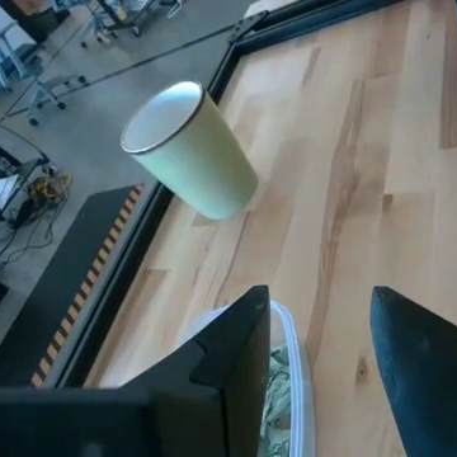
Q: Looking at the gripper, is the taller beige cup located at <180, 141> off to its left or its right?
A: left
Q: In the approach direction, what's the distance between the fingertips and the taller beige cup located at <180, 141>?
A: roughly 270 millimetres
